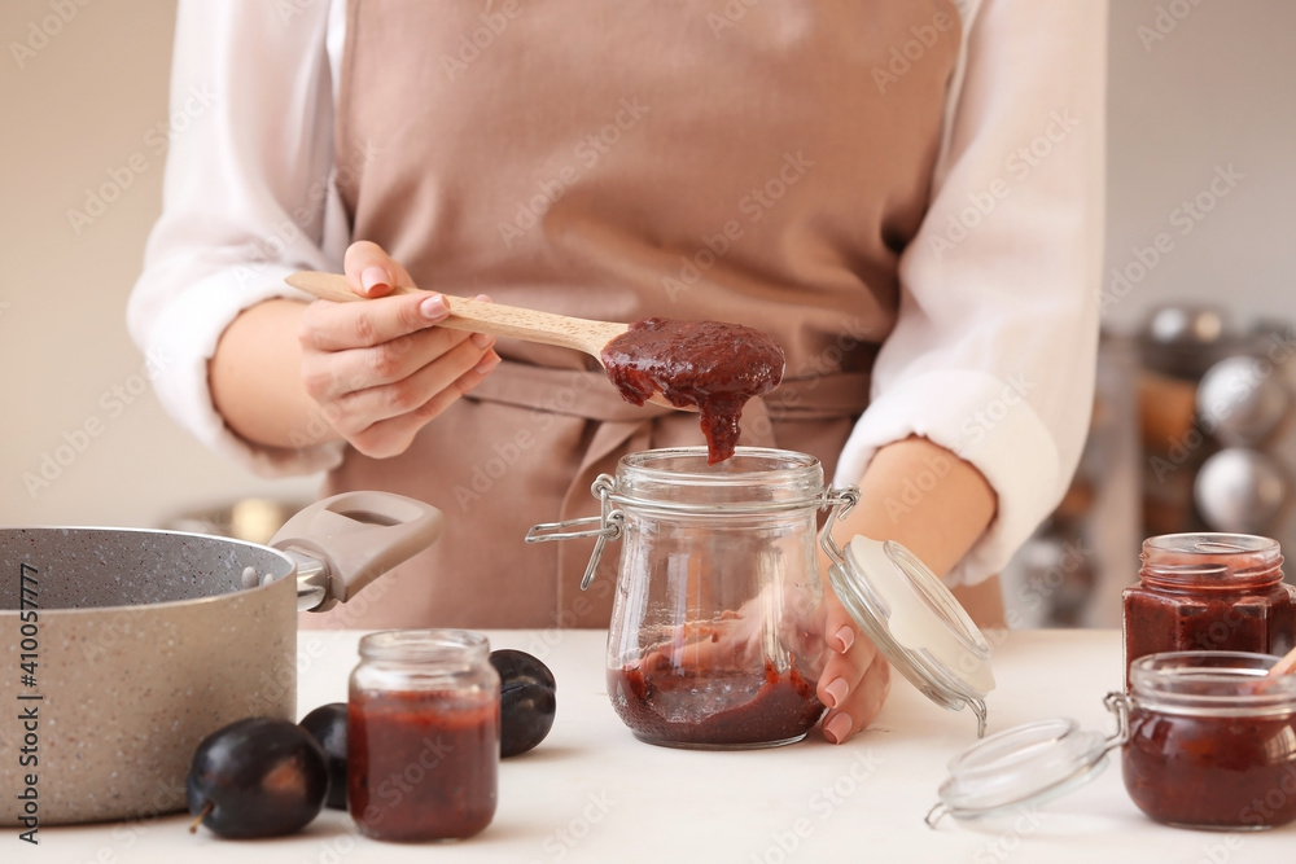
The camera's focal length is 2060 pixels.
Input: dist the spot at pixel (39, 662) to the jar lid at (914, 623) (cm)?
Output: 33.4 cm.
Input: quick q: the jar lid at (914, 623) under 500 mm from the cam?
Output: No.
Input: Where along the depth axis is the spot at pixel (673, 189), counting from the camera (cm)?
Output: 112.0 cm.
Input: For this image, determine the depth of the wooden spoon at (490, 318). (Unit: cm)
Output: 92.6 cm.
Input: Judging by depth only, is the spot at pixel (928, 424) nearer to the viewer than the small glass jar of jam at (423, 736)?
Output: No.
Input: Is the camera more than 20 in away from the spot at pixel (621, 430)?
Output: Yes.
